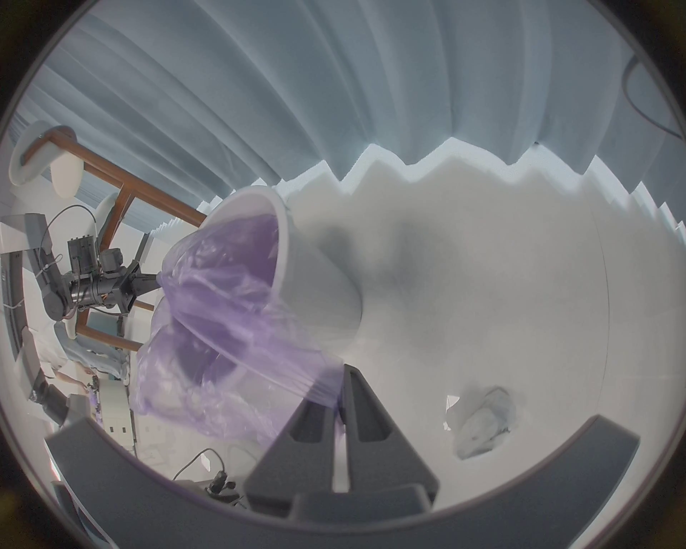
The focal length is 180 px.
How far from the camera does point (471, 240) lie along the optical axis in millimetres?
277

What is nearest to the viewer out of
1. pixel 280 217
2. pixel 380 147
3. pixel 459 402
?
pixel 280 217

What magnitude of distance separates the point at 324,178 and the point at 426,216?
306mm

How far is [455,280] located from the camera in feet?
0.90

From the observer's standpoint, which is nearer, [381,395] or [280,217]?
[280,217]

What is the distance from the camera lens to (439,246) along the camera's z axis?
30.1 centimetres

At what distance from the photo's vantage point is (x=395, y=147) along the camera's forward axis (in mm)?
349

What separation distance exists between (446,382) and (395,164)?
0.46 metres

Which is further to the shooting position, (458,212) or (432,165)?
(432,165)

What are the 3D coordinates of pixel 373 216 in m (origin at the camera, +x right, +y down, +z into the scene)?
(0.065, -0.126, 0.379)

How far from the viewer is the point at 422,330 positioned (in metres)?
0.28

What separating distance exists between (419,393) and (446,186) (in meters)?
0.39

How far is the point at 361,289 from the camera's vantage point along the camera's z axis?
34.6 cm

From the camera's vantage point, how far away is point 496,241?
25.6 centimetres

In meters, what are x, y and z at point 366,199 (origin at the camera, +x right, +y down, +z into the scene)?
(0.054, -0.174, 0.401)

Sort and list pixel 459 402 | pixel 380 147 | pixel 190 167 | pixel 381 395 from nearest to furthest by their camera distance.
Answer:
pixel 459 402 → pixel 381 395 → pixel 380 147 → pixel 190 167

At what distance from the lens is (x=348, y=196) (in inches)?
16.76

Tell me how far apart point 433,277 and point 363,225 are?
179 mm

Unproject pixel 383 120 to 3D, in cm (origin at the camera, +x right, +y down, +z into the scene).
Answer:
(8.5, -31.8, 30.6)

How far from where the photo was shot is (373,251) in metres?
0.36

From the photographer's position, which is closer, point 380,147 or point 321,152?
point 321,152

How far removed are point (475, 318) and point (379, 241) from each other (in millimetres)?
221

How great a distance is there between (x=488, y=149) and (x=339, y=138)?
1.043ft
